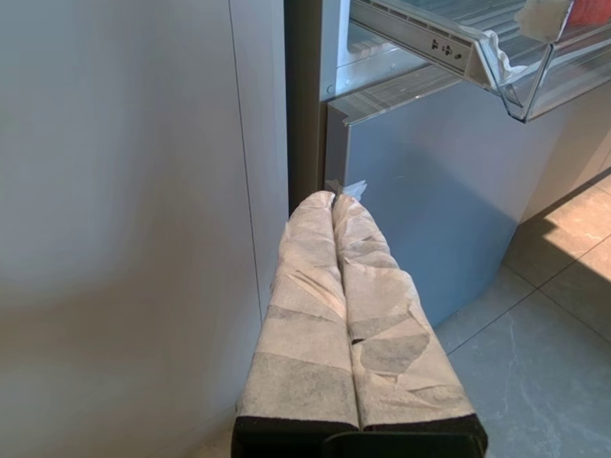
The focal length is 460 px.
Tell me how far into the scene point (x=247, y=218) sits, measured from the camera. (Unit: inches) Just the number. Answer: 27.3
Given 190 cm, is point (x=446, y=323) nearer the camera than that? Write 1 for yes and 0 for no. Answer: 1
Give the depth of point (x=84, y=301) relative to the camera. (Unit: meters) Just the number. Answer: 0.596
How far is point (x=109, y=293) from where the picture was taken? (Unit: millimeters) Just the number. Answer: 615
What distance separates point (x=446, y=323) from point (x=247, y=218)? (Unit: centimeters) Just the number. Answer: 80.6
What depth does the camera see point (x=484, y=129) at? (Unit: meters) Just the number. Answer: 0.787
